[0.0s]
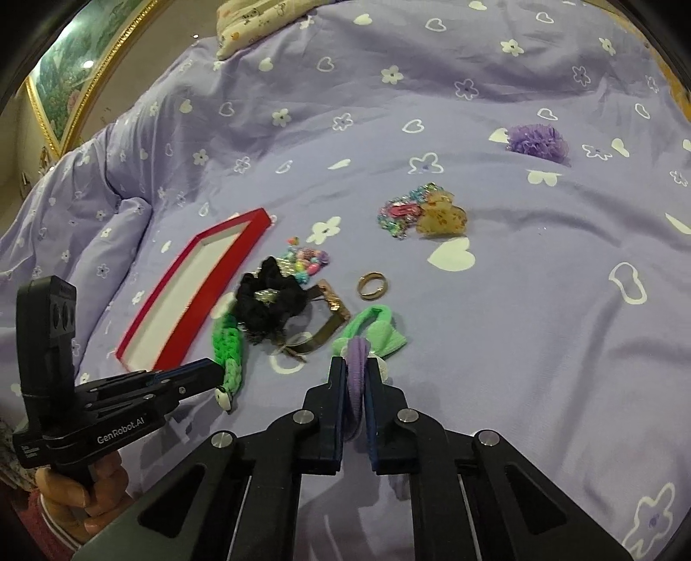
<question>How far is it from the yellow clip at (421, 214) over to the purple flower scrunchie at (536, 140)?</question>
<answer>Just about 175 millimetres.</answer>
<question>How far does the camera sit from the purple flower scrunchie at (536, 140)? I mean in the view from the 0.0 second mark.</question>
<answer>About 202 millimetres.</answer>
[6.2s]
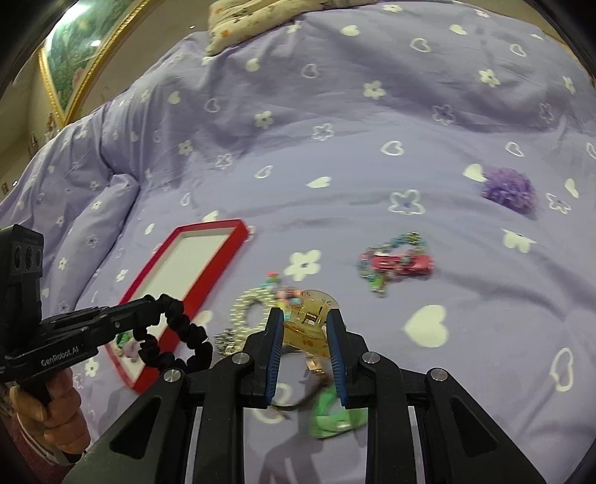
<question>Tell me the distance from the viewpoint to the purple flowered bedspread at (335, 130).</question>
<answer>The depth is 406 millimetres.</answer>
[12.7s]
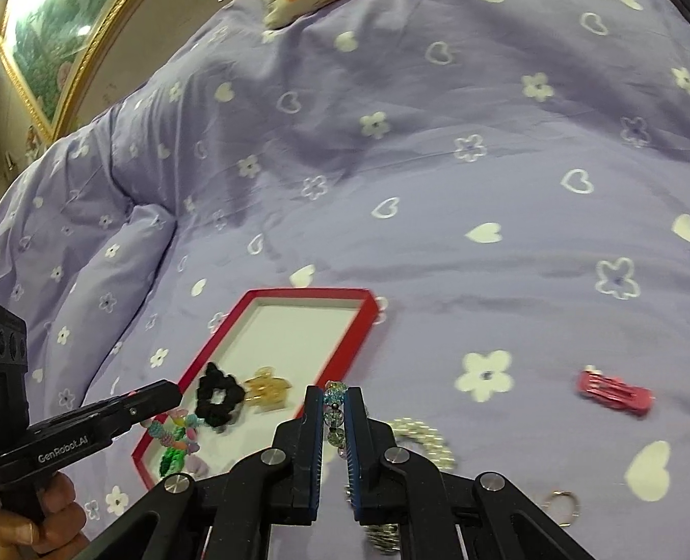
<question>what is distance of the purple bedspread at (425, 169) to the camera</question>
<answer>Close to 403 millimetres.</answer>
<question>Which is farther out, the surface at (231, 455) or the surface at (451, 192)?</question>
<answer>The surface at (451, 192) is further.</answer>
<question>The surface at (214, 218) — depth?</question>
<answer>It's about 617 millimetres away.</answer>
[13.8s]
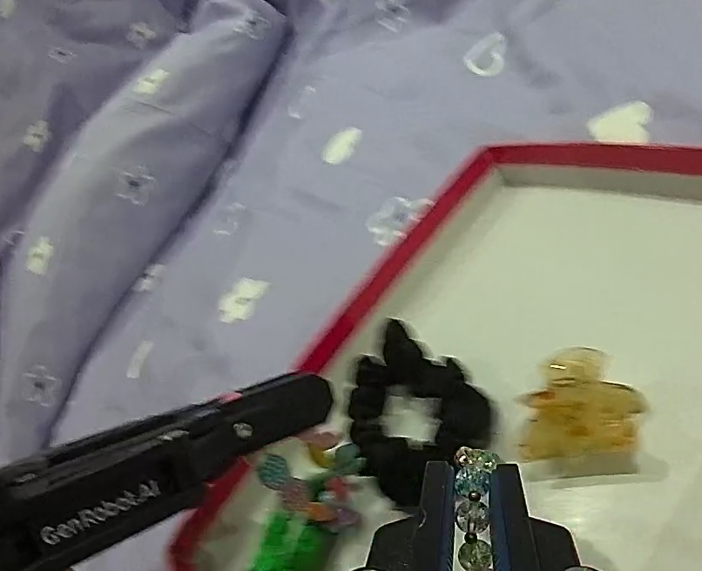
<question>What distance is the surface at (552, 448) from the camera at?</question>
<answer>That's 159 millimetres.</answer>
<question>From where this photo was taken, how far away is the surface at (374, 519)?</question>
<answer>Roughly 202 millimetres from the viewpoint.</answer>
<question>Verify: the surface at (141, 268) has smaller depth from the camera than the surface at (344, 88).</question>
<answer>Nope</answer>
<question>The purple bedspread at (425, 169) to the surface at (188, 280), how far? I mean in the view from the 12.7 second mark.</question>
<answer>Estimated: 496 millimetres.</answer>
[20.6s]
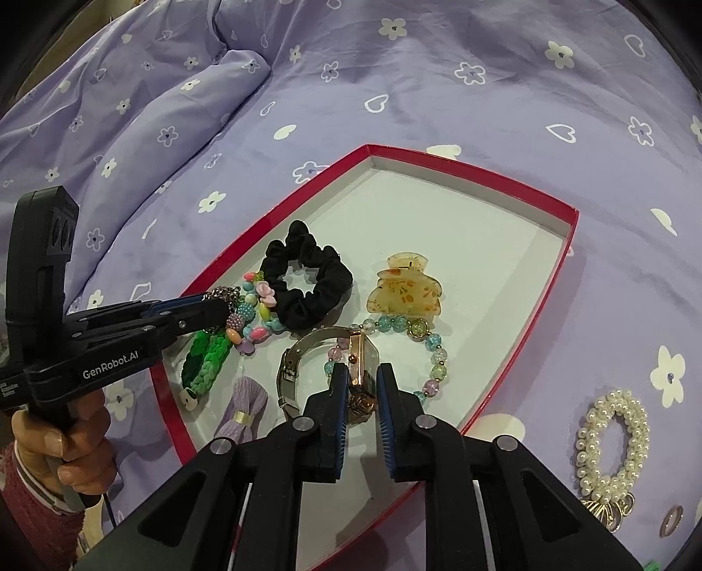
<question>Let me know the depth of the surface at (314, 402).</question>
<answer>It's roughly 95 millimetres from the lens.</answer>
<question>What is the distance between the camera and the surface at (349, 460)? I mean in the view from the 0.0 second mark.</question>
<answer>110 millimetres from the camera.</answer>
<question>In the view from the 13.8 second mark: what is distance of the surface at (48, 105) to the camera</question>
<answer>About 678 millimetres.</answer>
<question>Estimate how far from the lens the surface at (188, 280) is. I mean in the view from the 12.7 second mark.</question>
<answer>It's 594 millimetres away.</answer>
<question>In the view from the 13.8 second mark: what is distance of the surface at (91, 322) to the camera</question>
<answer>Depth: 567 millimetres.</answer>
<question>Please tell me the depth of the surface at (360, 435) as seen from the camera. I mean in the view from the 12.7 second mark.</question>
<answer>Somewhere near 83 millimetres.</answer>
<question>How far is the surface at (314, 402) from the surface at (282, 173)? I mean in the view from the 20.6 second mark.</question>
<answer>Looks like 279 millimetres.</answer>
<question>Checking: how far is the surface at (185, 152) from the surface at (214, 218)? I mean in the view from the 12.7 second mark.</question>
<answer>About 166 millimetres, straight-line.</answer>
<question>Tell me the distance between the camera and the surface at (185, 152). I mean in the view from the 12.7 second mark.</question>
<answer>Looks like 577 millimetres.</answer>
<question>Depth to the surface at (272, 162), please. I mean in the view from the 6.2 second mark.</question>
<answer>Around 439 millimetres.</answer>
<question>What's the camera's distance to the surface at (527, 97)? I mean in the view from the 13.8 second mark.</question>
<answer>324 millimetres or so.</answer>
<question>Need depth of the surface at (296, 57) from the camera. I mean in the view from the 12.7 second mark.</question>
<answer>414 millimetres from the camera.</answer>
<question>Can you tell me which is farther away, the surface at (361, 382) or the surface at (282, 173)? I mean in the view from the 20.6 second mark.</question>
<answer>It's the surface at (282, 173).</answer>
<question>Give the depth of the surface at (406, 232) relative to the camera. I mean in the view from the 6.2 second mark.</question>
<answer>Its depth is about 231 millimetres.</answer>
